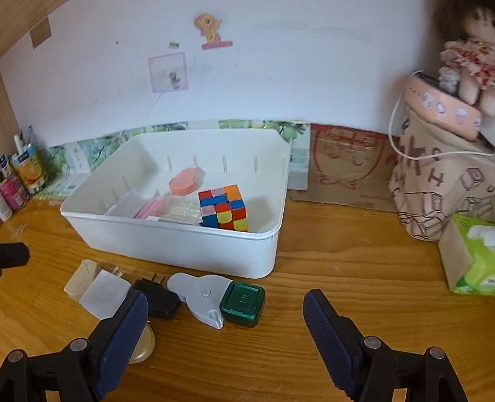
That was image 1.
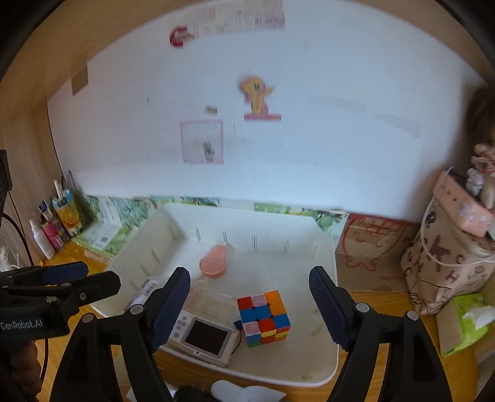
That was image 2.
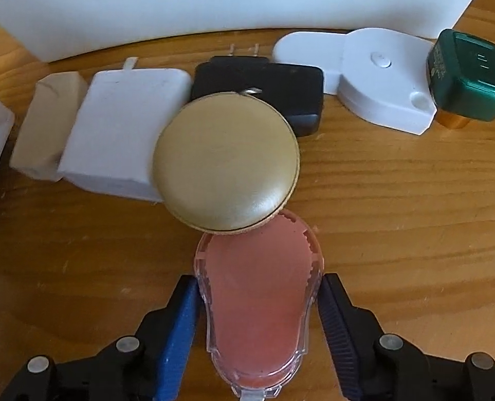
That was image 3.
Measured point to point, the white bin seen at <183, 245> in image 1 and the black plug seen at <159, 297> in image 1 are 64 millimetres apart.
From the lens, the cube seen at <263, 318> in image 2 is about 201 millimetres away.
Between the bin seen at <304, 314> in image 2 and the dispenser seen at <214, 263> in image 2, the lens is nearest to the bin.
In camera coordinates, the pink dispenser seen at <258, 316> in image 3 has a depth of 103 millimetres.
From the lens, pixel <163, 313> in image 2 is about 73 millimetres away.
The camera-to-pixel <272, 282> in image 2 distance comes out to 304 millimetres.
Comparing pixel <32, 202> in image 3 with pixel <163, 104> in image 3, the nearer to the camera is pixel <163, 104> in image 3.
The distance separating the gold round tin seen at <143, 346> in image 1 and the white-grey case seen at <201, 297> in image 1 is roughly 83 millimetres.
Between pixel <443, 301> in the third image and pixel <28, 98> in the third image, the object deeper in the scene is pixel <28, 98> in the third image.
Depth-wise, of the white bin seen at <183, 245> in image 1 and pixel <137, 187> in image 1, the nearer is the white bin seen at <183, 245> in image 1.
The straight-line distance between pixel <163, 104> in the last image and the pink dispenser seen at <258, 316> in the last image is 92 millimetres.
